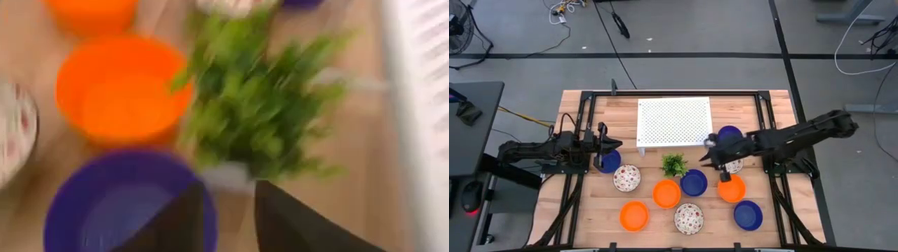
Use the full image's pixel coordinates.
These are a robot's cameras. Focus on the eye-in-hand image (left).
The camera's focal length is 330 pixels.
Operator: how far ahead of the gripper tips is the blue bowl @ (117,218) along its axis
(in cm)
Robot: 12.9 cm
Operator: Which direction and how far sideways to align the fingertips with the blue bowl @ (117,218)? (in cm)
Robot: left by 7.6 cm
